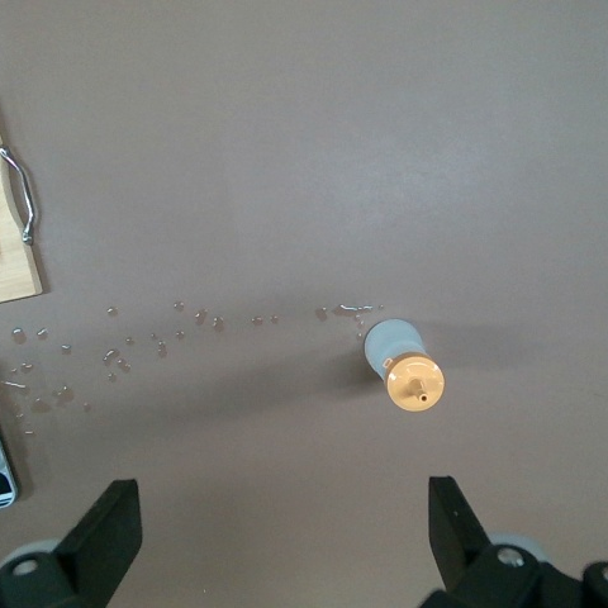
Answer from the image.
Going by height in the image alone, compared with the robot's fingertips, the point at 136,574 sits lower.
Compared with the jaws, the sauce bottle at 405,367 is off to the right.
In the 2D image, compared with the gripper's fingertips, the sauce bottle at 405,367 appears higher.
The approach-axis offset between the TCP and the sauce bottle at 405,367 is 28.3cm.
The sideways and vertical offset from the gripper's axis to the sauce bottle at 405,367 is 9.4cm right and 3.0cm down.
